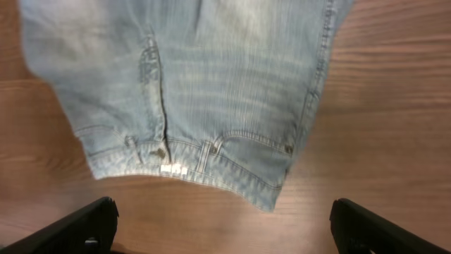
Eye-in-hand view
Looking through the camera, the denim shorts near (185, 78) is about 34.0 centimetres away.
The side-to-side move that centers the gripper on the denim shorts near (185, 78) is 5.8 centimetres to the left.
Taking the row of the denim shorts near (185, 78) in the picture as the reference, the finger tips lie below it.
